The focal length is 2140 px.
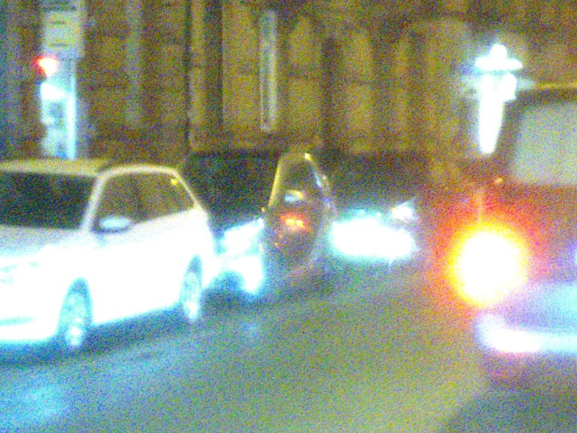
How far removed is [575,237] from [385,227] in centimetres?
1388

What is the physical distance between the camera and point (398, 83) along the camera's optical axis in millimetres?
41718

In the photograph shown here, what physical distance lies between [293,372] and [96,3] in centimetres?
1232

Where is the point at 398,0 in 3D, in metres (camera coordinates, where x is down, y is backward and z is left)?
(-4.03, -40.15, -2.07)

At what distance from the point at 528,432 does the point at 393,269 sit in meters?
14.8

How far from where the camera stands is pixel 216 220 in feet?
61.6

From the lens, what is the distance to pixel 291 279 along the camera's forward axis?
21.2m

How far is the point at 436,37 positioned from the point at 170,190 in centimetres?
2684

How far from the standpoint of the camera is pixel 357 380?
537 inches

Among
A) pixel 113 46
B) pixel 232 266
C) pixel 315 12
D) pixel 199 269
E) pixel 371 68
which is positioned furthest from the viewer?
pixel 371 68

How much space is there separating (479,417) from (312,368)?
8.86 ft

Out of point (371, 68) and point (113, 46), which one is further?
point (371, 68)

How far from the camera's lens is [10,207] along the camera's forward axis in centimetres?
1642

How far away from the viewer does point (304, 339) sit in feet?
55.8

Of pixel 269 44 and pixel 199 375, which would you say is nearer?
pixel 199 375

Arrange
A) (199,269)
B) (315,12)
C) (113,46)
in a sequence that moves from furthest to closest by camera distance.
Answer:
(315,12), (113,46), (199,269)

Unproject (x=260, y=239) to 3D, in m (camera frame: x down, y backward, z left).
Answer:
(0.22, -20.96, 0.27)

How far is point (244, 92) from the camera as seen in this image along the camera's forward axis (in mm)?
33355

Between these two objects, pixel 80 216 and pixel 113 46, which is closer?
pixel 80 216

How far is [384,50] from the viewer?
39950 mm

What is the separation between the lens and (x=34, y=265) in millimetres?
16141

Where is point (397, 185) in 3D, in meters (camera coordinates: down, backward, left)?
(-0.38, -26.08, -1.33)

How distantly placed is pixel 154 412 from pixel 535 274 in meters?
2.35
